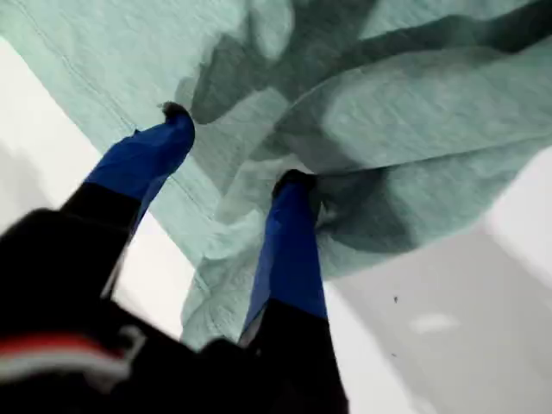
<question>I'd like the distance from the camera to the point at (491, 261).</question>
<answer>I'd say 13.9 cm.</answer>
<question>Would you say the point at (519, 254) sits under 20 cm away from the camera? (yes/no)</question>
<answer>Yes</answer>
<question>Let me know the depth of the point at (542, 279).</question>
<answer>The point at (542, 279) sits about 13.2 cm away.</answer>
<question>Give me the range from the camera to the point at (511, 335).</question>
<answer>Its depth is about 14.9 cm.</answer>
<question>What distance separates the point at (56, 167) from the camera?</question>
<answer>That's 22.0 cm.</answer>
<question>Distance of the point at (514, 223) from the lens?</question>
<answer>It's roughly 12.9 cm from the lens.</answer>
